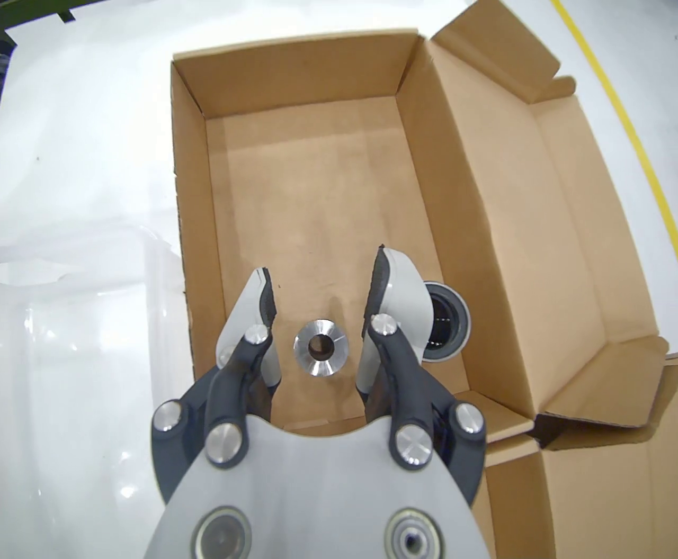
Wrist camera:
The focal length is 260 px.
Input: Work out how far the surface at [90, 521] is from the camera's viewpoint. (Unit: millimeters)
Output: 193 mm.
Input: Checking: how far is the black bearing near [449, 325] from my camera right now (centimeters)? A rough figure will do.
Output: 16 cm.
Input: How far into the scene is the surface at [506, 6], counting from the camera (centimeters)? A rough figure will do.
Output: 18 cm.
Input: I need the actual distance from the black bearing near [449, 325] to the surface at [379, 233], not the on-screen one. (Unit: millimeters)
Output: 109 mm.
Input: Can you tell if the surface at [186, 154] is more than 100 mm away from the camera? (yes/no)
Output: Yes.
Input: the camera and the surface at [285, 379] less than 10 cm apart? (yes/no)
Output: No.
